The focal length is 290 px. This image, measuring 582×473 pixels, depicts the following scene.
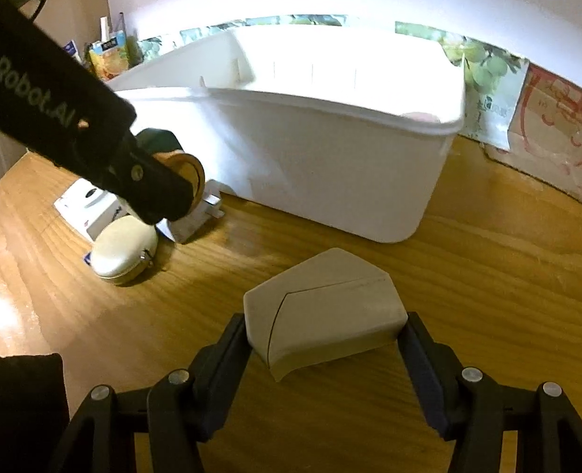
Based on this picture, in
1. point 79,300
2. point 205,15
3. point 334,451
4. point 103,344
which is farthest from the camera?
point 205,15

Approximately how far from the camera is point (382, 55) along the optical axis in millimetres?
273

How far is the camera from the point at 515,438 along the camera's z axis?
8.1cm

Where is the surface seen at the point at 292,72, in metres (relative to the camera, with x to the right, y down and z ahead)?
(-0.004, -0.219, 0.346)

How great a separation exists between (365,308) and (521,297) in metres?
0.115

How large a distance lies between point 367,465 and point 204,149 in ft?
0.640

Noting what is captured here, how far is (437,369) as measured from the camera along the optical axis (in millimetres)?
72

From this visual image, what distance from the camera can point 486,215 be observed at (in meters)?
0.177

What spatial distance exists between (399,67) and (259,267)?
0.274 meters

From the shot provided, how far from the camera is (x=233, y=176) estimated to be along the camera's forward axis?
186 millimetres

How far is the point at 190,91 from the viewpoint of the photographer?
14.4cm

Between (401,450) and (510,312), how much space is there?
99 mm

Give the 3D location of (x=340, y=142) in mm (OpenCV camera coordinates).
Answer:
(22, -42, 124)

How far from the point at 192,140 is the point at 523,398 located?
21.2 cm

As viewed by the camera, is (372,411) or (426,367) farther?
(372,411)

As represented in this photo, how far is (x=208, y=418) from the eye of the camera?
65 millimetres

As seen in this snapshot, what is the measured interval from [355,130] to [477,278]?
0.372 feet

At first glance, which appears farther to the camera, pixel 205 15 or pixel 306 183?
pixel 205 15

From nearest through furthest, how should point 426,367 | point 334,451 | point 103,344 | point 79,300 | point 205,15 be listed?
point 426,367, point 334,451, point 103,344, point 79,300, point 205,15

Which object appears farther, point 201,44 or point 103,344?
point 201,44

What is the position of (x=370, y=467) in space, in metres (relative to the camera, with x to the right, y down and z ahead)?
(0.030, 0.097, 0.090)

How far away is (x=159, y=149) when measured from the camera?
11.8 cm

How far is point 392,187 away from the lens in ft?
0.423
